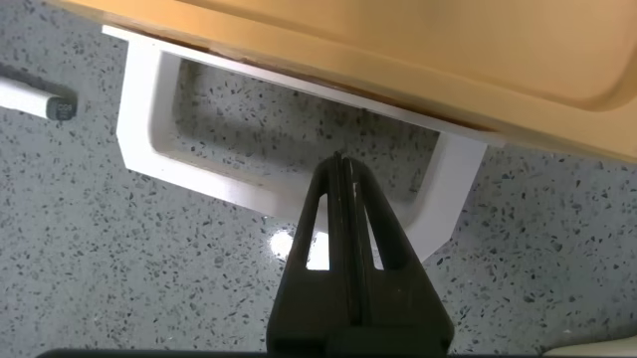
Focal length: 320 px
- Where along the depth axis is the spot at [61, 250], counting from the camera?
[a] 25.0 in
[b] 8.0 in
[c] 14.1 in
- b
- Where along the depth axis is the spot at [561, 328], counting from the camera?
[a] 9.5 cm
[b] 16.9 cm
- b
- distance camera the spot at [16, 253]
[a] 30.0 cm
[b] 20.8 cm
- b
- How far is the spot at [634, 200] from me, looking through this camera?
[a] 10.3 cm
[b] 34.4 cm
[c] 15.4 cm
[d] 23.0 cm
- c
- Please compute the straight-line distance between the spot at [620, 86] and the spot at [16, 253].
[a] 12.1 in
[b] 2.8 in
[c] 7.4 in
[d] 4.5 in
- a
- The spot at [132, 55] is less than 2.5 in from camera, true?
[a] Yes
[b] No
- b
